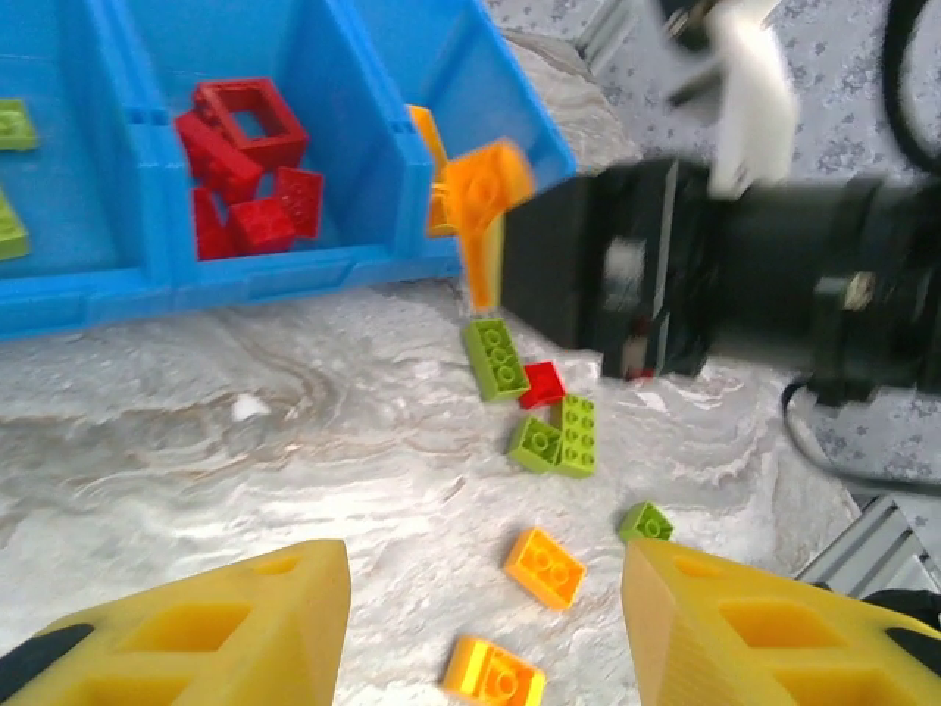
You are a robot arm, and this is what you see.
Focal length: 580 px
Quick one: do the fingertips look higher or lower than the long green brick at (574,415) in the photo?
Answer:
lower
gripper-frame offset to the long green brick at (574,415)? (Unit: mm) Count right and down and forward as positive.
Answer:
[+72, +173, +329]
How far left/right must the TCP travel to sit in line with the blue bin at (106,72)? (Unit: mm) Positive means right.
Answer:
-197
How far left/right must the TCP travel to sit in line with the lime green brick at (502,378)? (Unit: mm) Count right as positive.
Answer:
+14
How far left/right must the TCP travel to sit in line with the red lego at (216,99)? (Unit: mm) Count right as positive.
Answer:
-195
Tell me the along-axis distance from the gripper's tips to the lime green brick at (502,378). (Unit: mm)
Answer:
324
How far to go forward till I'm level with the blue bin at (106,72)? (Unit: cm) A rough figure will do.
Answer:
26
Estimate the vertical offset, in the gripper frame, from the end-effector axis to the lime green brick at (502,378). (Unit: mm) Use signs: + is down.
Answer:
+137
